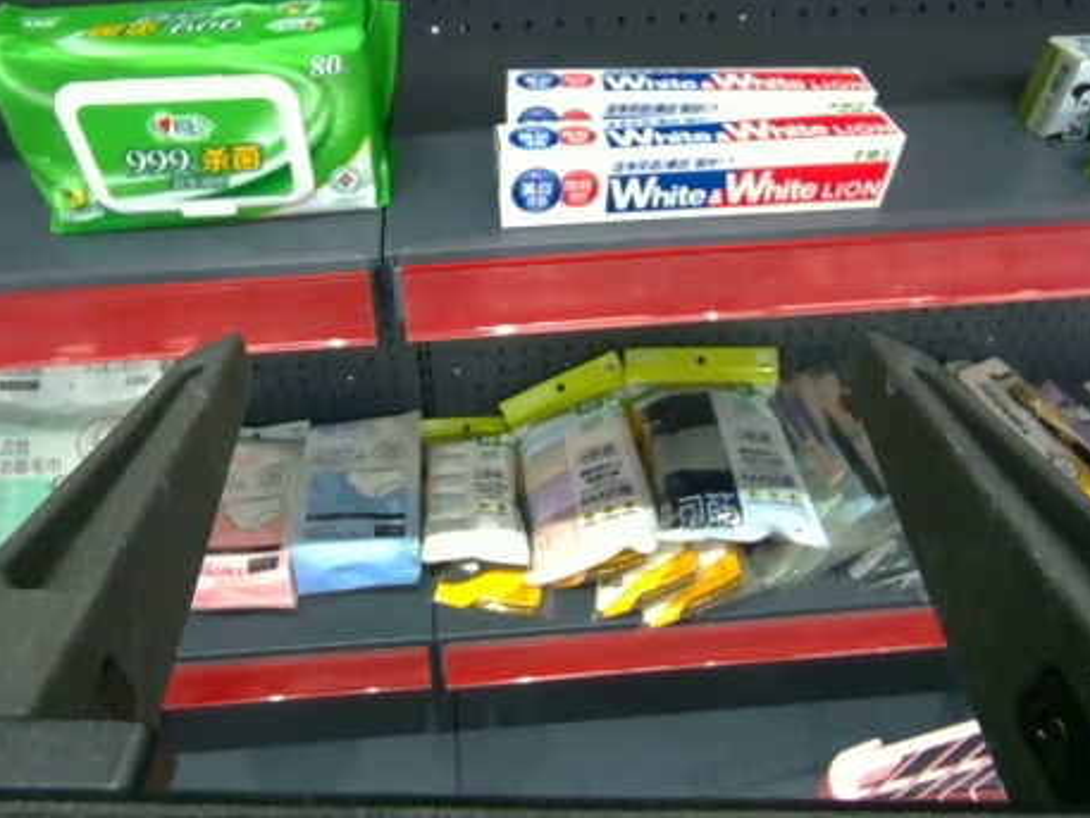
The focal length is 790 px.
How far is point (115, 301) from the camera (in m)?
0.390
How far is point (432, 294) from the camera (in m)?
0.392
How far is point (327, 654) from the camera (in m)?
0.684
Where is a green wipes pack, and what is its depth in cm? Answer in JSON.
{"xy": [180, 101], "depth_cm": 36.4}
